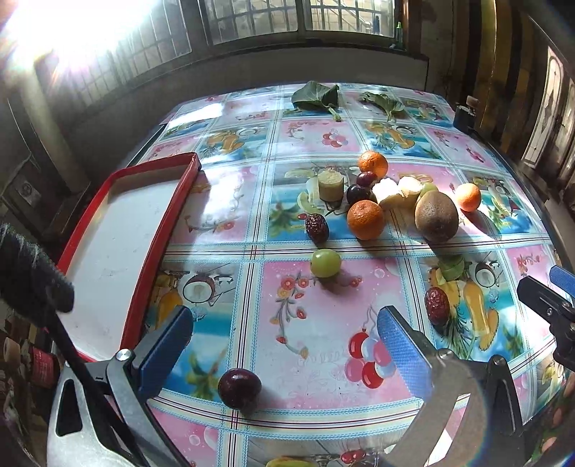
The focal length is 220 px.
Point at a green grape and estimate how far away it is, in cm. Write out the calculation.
Position in the image: (325, 263)
Endpoints: (310, 263), (341, 263)
Size in the image = 341 − 310 = 31 px
Real size ≈ 2.5 cm
Distance = focal length × real size / size in the image = 220 × 2.5 / 31 = 17.7 cm
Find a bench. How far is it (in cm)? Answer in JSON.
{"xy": [306, 345], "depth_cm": 15.3}
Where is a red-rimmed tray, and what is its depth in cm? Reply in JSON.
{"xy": [173, 212], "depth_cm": 22.5}
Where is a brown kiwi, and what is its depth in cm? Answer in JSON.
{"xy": [436, 216], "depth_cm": 16.7}
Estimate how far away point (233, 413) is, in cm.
12.4
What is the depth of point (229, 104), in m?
0.456
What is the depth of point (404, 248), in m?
0.192
